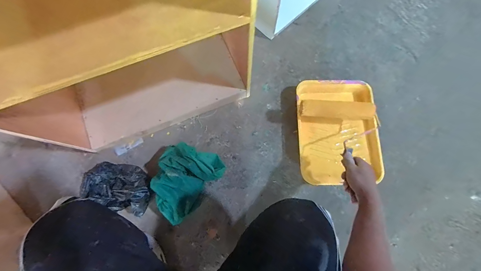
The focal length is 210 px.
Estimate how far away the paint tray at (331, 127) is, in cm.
77.6
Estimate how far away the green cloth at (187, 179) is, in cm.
72.7
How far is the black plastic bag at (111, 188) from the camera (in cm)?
73.1
